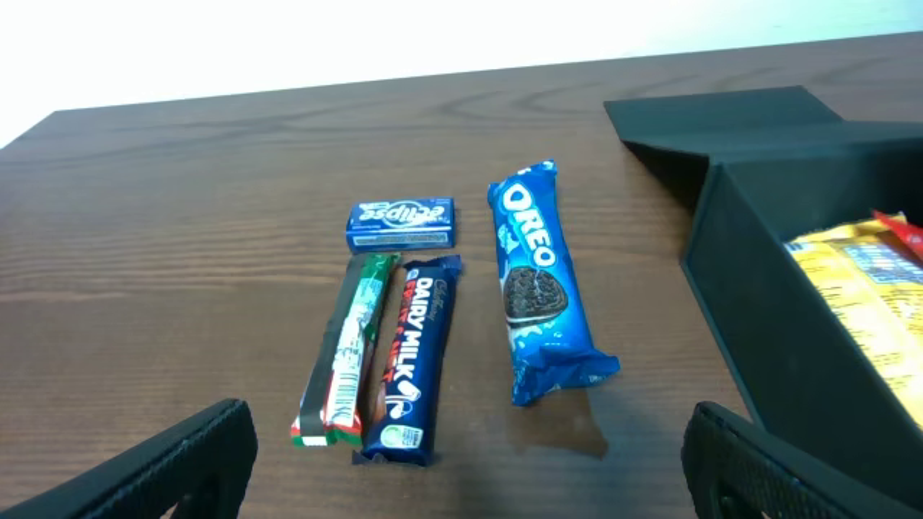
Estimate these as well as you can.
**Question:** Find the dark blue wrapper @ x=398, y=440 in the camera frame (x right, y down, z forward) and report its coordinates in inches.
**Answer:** -1.3, 3.4, 8.8

